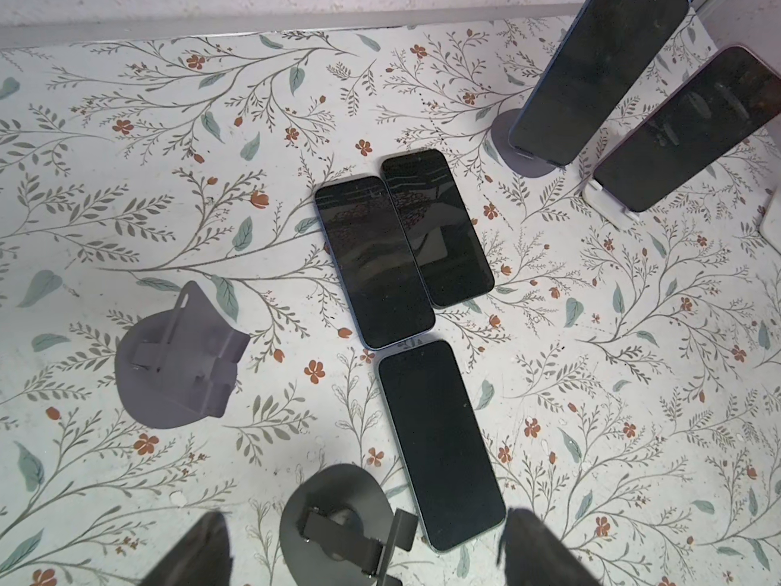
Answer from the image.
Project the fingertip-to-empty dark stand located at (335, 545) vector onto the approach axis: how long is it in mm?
roughly 105 mm
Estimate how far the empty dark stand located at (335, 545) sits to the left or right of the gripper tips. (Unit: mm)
21 mm left
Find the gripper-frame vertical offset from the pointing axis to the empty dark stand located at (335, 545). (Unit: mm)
158 mm down
